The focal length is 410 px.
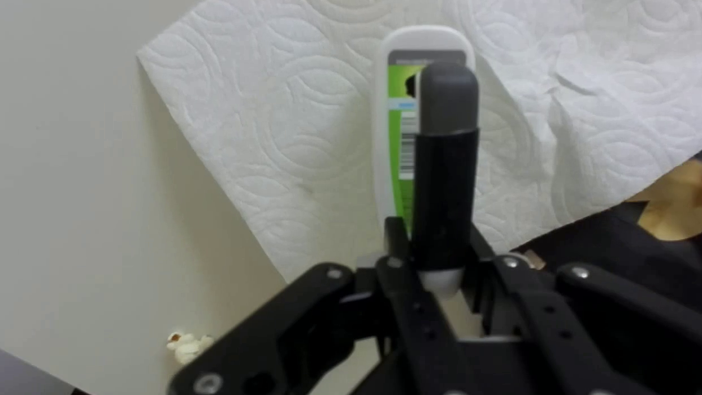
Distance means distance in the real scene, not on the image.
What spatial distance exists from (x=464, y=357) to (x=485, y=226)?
13.7 centimetres

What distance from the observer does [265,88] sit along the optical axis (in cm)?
20.8

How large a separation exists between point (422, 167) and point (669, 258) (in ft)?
0.57

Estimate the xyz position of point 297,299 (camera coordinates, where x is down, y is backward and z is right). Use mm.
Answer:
(27, -108, -14)

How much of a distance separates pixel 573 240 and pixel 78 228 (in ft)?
0.92

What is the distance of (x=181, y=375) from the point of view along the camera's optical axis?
8.4 centimetres

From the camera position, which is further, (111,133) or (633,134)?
(111,133)

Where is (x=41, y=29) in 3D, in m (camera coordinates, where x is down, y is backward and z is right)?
(-0.077, -0.189, -0.141)

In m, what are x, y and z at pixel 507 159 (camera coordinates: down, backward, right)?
(-0.019, -0.201, 0.076)

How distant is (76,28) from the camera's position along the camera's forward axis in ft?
0.62

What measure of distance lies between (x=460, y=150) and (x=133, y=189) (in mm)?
186

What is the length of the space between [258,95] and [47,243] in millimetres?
156

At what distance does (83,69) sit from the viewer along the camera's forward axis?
19.8 centimetres

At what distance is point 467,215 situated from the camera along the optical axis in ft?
0.44

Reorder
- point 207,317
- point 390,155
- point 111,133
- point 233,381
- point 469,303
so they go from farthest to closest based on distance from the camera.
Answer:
point 207,317 > point 111,133 > point 390,155 > point 469,303 > point 233,381

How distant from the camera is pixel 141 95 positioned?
0.21 meters

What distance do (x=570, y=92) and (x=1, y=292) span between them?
1.128 ft

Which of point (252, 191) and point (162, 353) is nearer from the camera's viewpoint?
point (252, 191)

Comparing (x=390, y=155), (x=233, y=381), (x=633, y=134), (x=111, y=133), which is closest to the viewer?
(x=233, y=381)

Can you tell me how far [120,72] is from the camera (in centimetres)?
20.0

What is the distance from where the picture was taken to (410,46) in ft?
0.53

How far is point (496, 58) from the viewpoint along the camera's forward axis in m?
0.19

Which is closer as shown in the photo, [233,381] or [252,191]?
[233,381]
